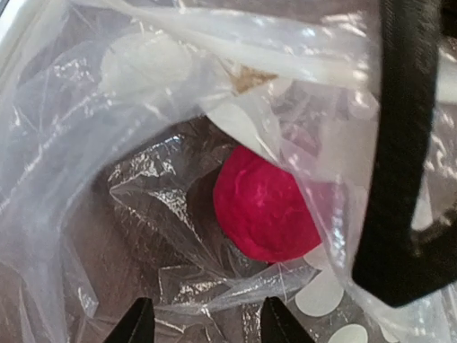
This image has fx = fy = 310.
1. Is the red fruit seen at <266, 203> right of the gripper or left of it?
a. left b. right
b
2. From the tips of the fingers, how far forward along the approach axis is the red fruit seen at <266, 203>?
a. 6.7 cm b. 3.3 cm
a
